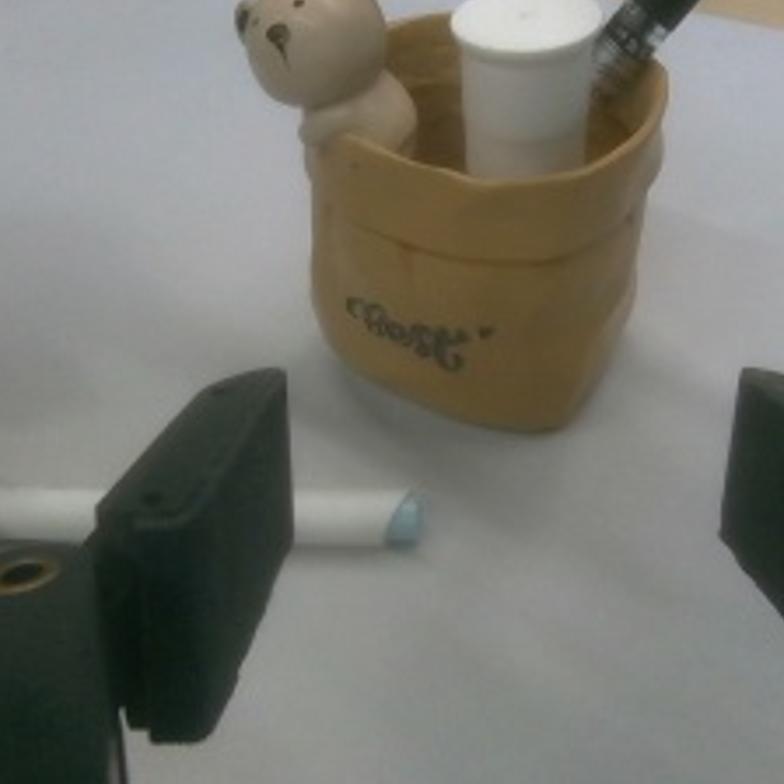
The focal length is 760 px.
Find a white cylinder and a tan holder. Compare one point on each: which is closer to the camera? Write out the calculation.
White cylinder: pixel (523, 26), depth ~ 13.3 cm
Tan holder: pixel (474, 271), depth ~ 15.3 cm
Comparison: 13.3 < 15.3
Answer: white cylinder
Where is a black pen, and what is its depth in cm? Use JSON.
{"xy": [659, 5], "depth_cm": 15.3}
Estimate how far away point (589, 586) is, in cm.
16.7
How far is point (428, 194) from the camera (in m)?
0.145
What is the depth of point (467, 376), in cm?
17.7
